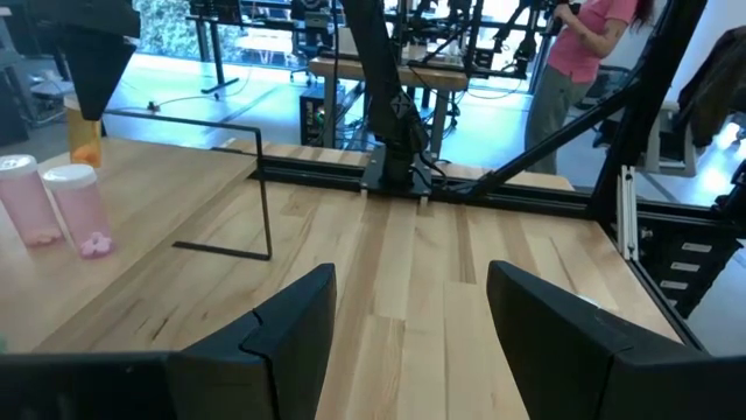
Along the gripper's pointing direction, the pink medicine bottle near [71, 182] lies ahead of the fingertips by 13 cm.
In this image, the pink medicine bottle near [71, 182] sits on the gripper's left.
